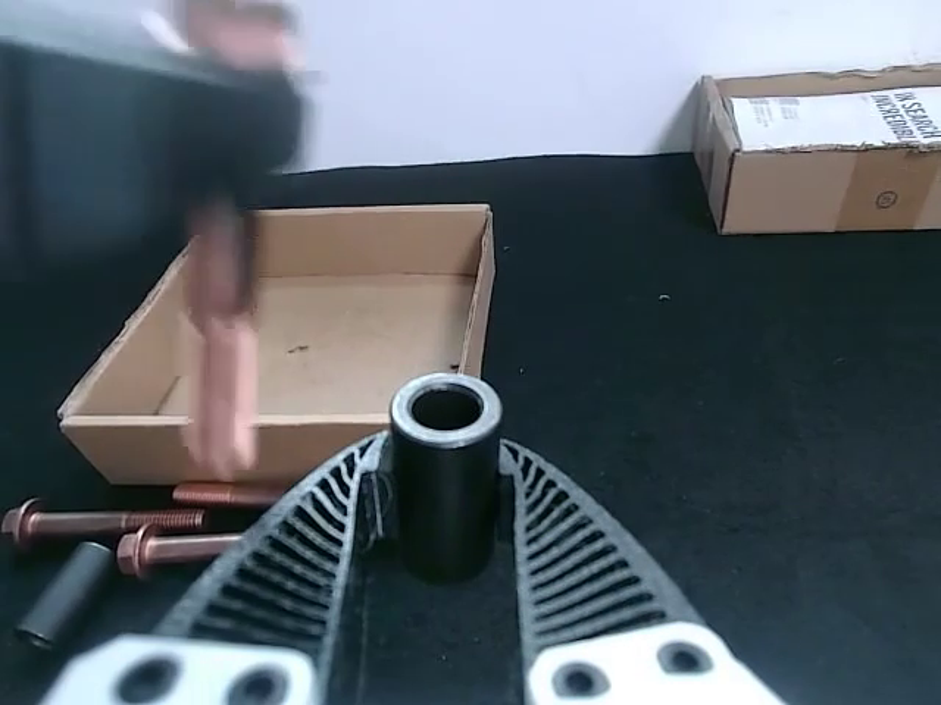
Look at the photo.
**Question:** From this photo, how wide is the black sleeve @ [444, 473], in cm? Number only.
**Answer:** 1.9

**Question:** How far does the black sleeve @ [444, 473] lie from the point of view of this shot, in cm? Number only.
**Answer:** 11.2

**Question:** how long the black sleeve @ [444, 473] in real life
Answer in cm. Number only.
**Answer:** 4.0

